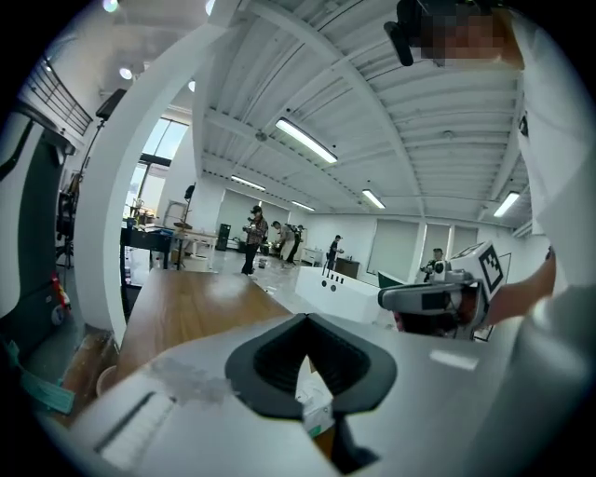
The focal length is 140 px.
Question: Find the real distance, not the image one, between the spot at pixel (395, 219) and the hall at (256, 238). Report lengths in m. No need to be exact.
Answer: 4.3 metres

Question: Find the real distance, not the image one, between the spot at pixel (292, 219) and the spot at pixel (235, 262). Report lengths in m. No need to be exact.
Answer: 2.4 metres

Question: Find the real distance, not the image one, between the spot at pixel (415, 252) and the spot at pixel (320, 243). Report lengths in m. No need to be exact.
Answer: 3.2 metres

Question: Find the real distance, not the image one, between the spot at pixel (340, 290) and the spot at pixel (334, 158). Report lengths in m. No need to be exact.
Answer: 2.2 metres

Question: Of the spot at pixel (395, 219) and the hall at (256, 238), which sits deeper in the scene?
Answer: the spot at pixel (395, 219)

